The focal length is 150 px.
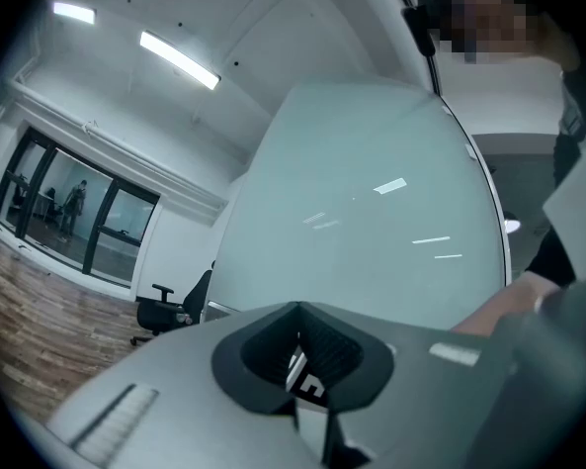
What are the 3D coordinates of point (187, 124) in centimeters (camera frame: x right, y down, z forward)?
(-183.8, -187.6, 190.1)

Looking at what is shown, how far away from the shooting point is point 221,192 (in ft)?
8.347

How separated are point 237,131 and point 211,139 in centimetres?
50.4

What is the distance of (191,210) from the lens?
89.32 inches

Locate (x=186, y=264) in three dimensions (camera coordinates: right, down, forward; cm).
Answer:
(-177.8, 50.7, 218.1)

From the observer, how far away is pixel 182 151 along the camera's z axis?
1942mm

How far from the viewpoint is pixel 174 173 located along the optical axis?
5.986ft

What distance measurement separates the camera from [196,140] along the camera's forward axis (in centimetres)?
208.1

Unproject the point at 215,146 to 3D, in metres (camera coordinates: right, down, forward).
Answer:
(-1.450, -1.621, 2.375)

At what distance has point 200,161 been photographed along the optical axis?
219.2 centimetres

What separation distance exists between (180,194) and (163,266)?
3.863ft

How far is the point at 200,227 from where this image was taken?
2394 millimetres

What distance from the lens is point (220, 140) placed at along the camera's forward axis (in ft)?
7.978

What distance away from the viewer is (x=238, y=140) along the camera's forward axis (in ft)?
8.291
